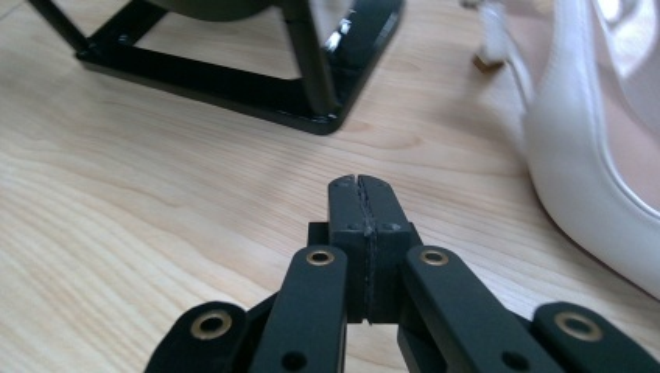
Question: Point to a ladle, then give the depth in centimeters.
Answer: no ladle visible

Question: Locate the white sandal and estimate the distance from the camera (centimeters).
Answer: 598,156, 13.2 cm

